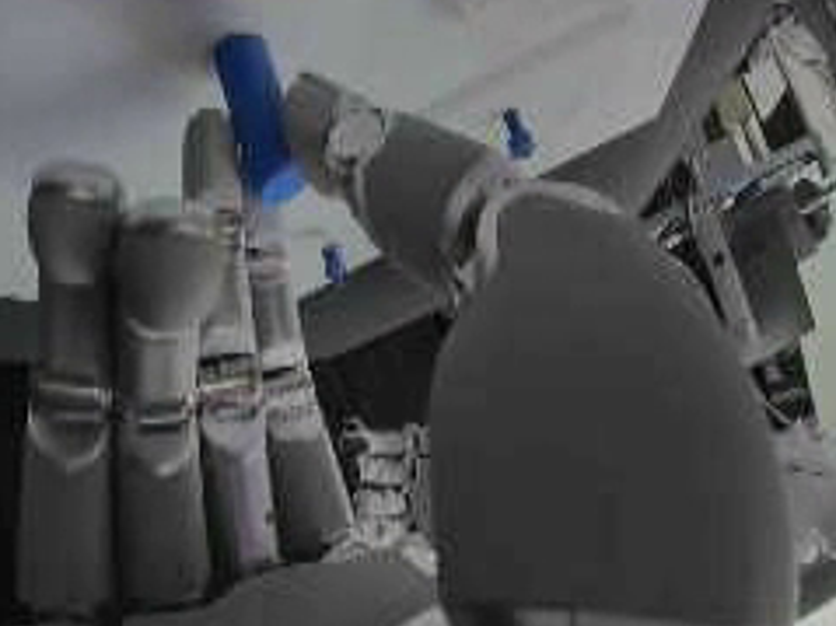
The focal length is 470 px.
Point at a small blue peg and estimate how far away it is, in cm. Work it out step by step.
Location: (250, 113)
Opposite edges: (237, 32), (277, 205)
Span in pixels = √((277 - 237)² + (205 - 32)²) = 178 px
True span ≈ 4.5 cm
Depth = focal length × true span / span in pixels = 470 × 4.5 / 178 = 11.9 cm
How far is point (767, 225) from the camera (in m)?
1.034
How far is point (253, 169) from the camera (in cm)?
11.6
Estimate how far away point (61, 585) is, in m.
0.066
